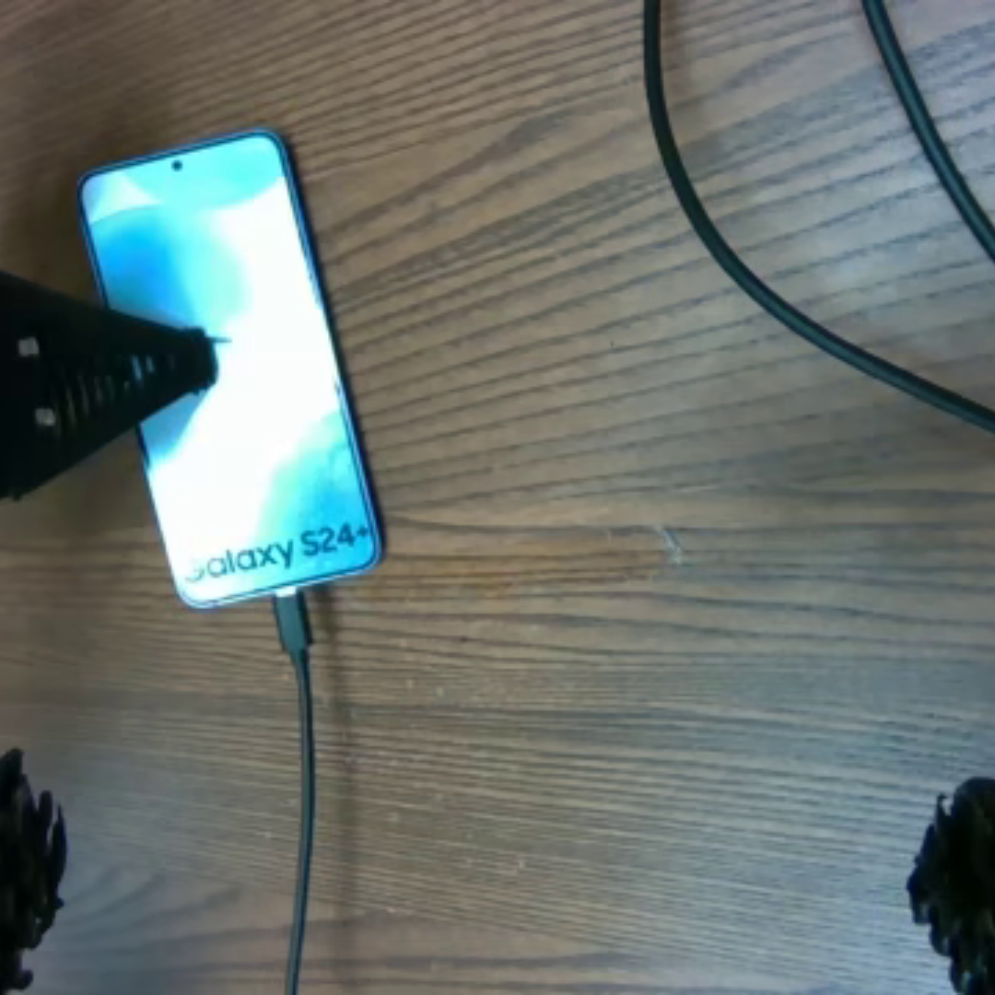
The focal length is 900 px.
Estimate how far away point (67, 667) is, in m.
0.421
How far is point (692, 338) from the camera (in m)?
0.268
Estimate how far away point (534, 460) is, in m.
0.298
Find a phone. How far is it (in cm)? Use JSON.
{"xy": [197, 233], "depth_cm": 32.2}
